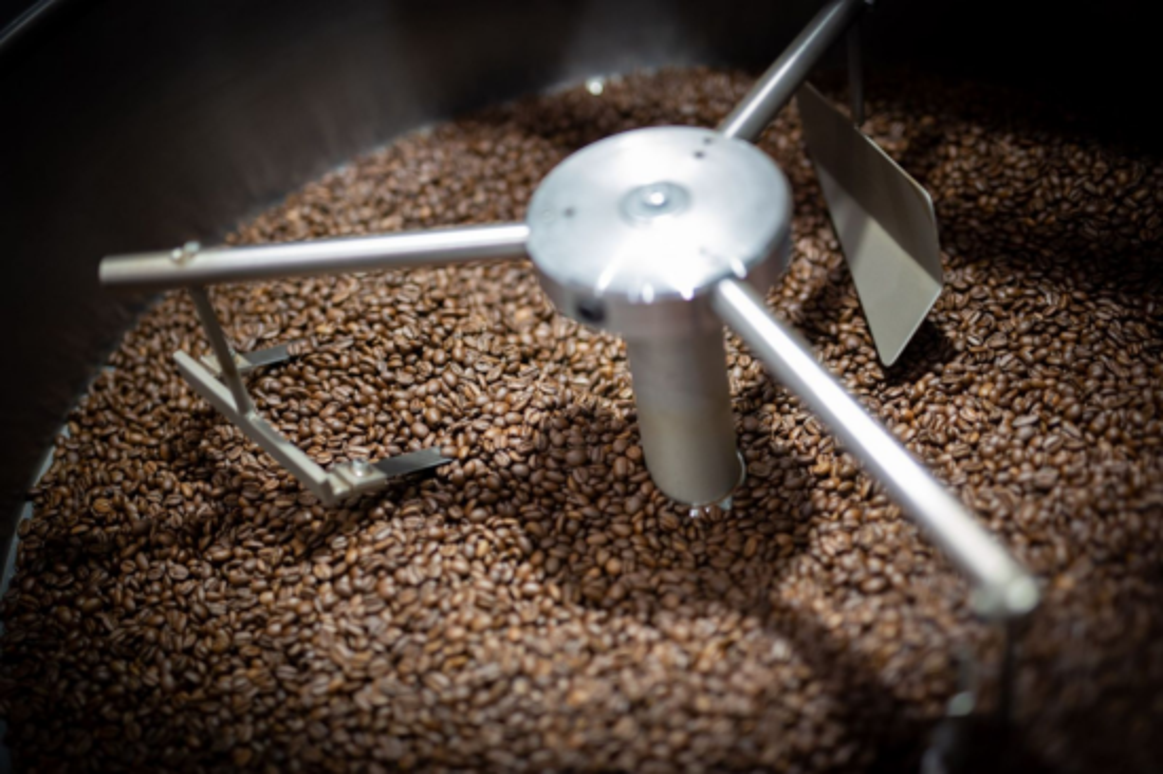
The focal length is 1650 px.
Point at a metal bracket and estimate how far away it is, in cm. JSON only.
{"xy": [269, 436], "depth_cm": 81.5}
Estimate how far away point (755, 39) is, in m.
1.077
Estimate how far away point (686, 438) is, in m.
0.775
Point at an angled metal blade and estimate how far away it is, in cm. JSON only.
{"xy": [876, 225], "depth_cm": 87.6}
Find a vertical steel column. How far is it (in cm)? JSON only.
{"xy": [686, 415], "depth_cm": 76.3}
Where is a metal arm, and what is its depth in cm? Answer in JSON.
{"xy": [314, 259], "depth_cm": 73.3}
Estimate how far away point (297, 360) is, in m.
0.908
